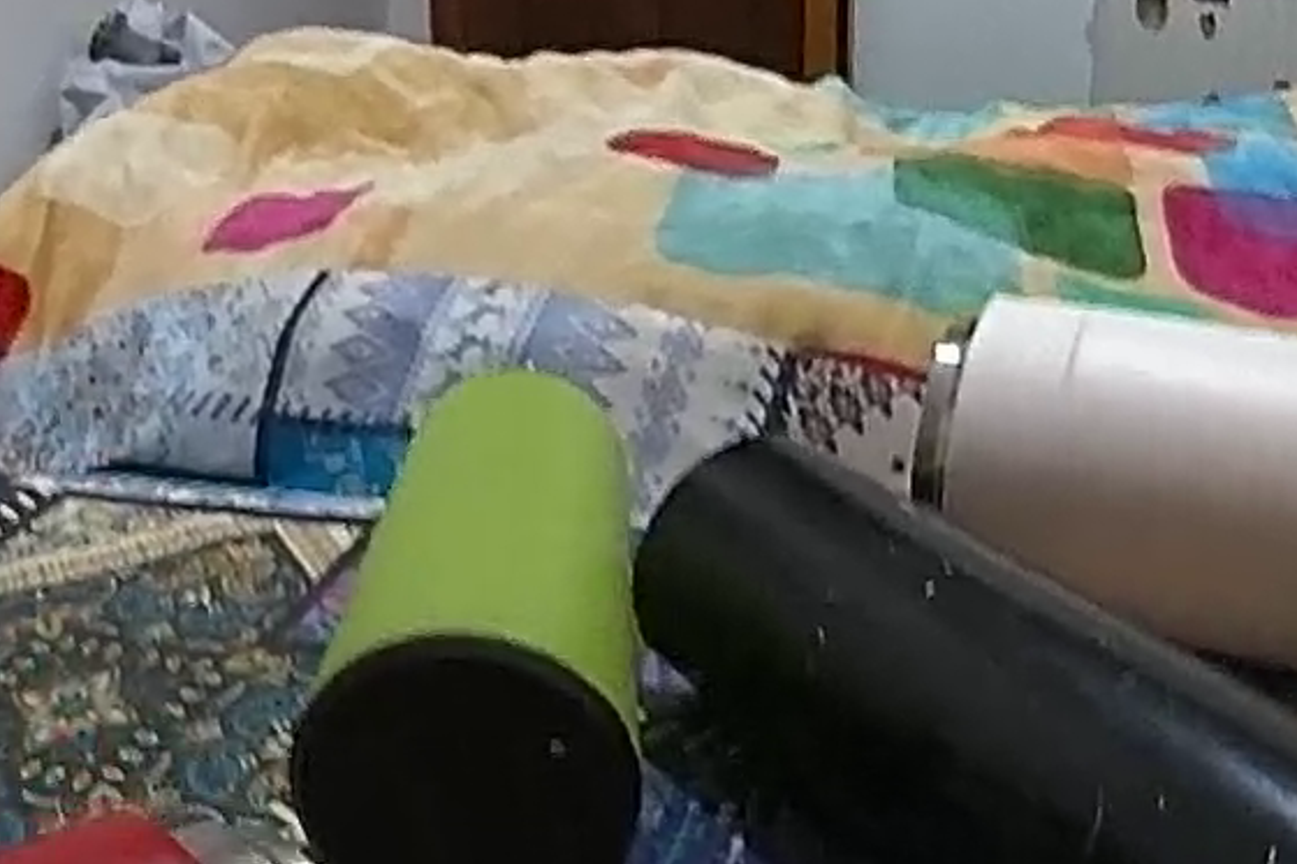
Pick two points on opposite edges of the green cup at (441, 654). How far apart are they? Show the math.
Actual size ≈ 5.8 cm
Endpoints: (327, 654), (638, 654)
Size in pixels = 638 - 327 = 311 px
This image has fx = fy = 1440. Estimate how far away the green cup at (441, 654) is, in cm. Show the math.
Depth = focal length * actual size / size in pixels = 1440 * 5.8 / 311 = 26.9 cm
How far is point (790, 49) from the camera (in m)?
2.687
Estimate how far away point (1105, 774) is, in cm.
21.9
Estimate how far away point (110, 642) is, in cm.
37.6
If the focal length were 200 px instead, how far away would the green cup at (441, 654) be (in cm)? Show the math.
Depth = focal length * actual size / size in pixels = 200 * 5.8 / 311 = 3.7 cm
